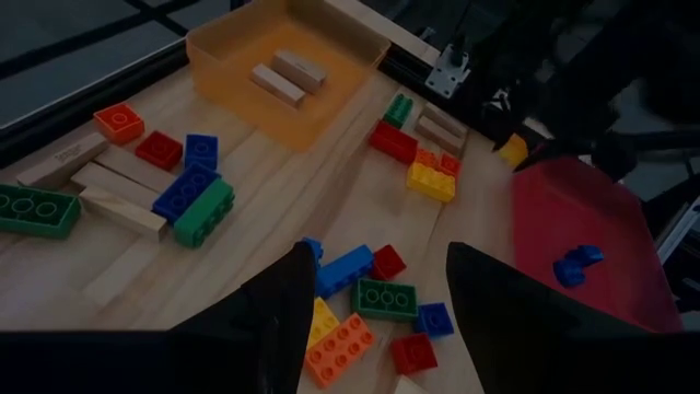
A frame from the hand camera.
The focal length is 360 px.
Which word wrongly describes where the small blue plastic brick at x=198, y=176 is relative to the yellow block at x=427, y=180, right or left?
right
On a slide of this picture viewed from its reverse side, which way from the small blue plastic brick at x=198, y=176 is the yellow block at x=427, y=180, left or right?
left
